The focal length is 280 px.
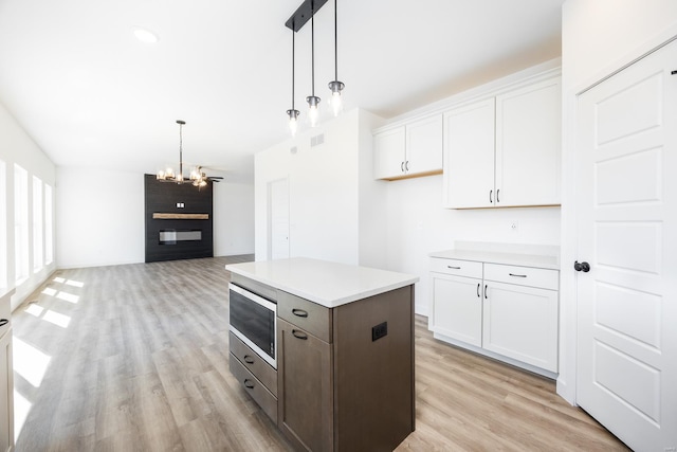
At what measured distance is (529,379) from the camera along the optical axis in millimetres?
2232

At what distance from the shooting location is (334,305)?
120cm

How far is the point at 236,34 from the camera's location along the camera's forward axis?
2293 mm

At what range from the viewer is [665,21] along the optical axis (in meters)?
1.36

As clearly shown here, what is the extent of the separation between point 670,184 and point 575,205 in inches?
21.0

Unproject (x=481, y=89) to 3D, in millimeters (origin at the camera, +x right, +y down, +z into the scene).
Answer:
(1674, -1594, 3219)

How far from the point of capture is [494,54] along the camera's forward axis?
8.55 ft

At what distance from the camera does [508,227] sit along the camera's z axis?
2.90 meters

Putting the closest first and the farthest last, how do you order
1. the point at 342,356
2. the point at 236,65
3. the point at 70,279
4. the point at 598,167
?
the point at 342,356, the point at 598,167, the point at 236,65, the point at 70,279

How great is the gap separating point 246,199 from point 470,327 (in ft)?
31.1

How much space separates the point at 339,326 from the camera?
1252 millimetres

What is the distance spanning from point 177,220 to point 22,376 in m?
7.23

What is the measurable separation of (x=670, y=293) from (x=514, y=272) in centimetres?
101

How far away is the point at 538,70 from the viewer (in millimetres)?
2779

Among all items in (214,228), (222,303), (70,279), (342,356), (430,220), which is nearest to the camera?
(342,356)

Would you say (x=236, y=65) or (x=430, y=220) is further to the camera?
(x=430, y=220)

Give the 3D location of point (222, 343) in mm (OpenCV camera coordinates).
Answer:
(-1236, 1253, 2941)

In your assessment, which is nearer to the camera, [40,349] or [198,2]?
[198,2]

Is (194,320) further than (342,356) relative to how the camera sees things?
Yes

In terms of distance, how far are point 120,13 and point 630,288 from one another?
3.81 m

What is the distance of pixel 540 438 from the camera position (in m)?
1.61

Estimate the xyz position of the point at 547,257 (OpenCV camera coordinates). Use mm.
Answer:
(1934, 294, 2551)

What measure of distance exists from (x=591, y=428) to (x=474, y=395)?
651 mm
